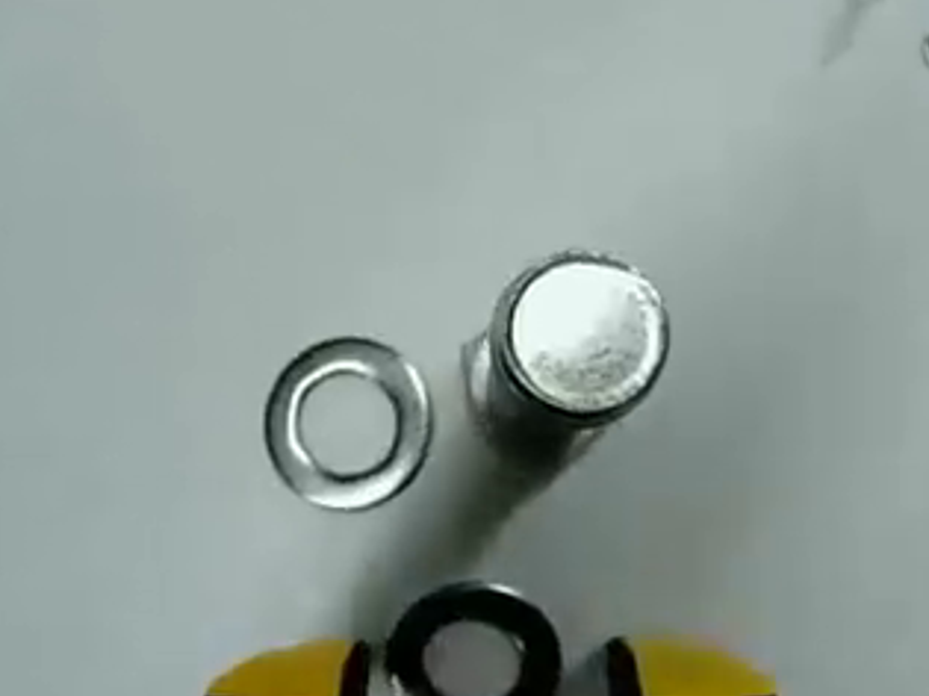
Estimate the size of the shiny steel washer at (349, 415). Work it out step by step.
Physical size: about 3.6 cm
Endpoints: (349, 340), (349, 508)
Apparent size = 508 - 340 = 168 px
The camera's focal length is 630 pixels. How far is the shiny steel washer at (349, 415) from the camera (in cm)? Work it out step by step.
Depth = focal length * physical size / apparent size = 630 * 3.6 / 168 = 13.5 cm
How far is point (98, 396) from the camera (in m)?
0.13
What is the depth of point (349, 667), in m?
0.10
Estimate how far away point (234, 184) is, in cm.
13.7
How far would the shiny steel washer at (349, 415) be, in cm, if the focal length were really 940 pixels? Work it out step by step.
Depth = focal length * physical size / apparent size = 940 * 3.6 / 168 = 20.1 cm
